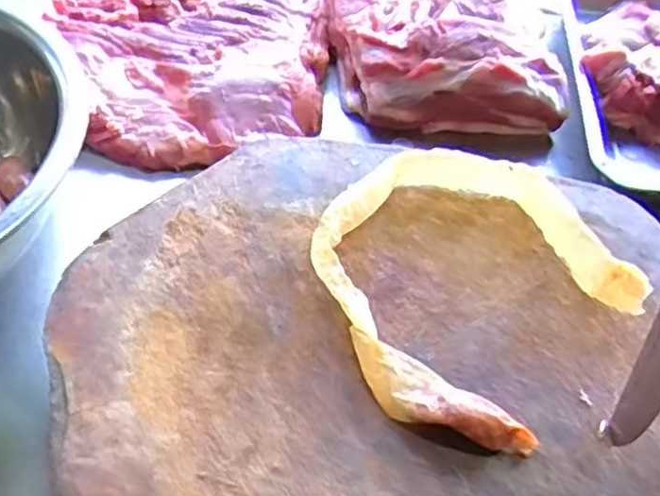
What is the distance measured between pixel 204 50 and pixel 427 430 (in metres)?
0.47

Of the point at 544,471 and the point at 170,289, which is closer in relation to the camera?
the point at 544,471

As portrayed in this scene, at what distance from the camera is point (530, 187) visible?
528 mm

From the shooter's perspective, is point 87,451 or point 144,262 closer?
point 87,451

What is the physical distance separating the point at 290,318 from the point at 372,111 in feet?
1.10

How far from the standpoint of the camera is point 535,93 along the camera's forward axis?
0.72 metres

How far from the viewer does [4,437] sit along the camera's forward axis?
1.650 ft

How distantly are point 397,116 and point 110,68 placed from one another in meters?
0.30

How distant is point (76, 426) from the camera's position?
0.40m

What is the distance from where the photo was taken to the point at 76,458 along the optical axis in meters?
0.39

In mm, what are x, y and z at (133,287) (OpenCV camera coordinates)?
(-132, 27, 469)

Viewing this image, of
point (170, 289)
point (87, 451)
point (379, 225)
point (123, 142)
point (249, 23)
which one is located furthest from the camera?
point (249, 23)

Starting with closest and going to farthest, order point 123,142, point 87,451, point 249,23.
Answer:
point 87,451
point 123,142
point 249,23

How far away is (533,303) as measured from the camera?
0.49m

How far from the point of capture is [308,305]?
471 mm

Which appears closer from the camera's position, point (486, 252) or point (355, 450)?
point (355, 450)

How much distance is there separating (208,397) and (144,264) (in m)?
0.11

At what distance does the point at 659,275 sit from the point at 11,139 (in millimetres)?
535

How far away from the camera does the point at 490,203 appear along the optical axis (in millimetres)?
545

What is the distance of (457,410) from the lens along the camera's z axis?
406 mm

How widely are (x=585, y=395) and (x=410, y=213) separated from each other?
178 mm

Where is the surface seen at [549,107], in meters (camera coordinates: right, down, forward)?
(0.227, -0.146, 0.724)

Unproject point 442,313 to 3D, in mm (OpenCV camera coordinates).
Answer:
(76, 44, 474)
